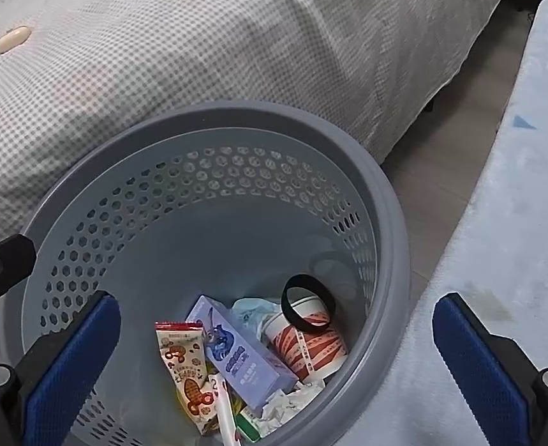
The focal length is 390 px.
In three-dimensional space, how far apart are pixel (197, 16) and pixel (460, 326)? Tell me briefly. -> Somewhere around 326 millimetres.
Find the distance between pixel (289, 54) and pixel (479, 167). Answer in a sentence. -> That's roughly 556 millimetres.
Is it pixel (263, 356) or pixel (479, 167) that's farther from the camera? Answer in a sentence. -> I'd go with pixel (479, 167).
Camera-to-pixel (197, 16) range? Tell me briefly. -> Maybe 311 millimetres.
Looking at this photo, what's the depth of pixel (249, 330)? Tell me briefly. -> Around 395 millimetres.
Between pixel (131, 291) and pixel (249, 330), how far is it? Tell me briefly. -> Looks like 125 millimetres.
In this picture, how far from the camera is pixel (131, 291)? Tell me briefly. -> Depth: 351 millimetres.
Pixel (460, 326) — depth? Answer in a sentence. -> It's roughly 91 millimetres from the lens.
